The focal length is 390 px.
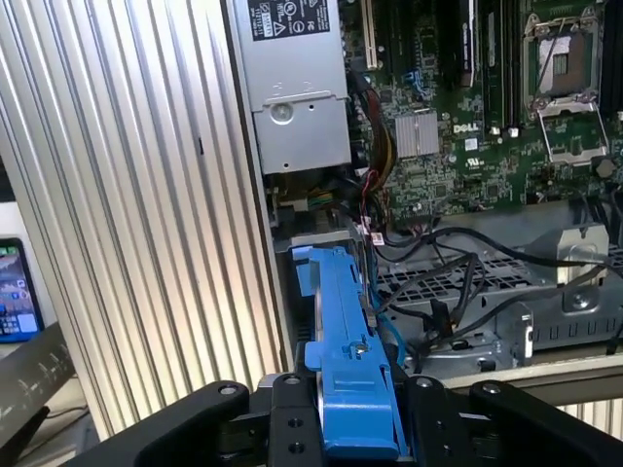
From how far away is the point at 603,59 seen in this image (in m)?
0.400

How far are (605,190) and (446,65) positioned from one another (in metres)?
0.244

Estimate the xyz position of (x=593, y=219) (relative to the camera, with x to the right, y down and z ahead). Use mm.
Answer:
(340, -24, 459)

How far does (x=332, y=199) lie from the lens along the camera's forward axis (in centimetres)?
37.7

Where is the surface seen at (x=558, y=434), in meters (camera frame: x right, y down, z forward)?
(0.059, 0.047, 0.091)

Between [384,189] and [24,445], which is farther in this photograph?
[24,445]

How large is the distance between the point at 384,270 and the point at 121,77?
369 millimetres

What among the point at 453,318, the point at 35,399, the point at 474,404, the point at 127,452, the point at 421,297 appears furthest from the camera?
the point at 35,399

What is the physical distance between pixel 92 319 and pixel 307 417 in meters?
0.487

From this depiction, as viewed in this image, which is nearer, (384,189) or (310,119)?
(310,119)

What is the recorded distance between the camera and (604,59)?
40.0 centimetres

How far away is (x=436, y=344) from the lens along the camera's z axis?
37.3 centimetres

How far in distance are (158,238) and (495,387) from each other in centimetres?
43.0

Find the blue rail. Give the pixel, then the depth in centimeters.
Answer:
(346, 361), 12.1 centimeters

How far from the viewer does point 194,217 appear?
458 millimetres

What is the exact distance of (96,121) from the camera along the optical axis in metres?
0.428

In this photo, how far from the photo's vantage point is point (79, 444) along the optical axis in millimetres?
579

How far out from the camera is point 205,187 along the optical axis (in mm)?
450
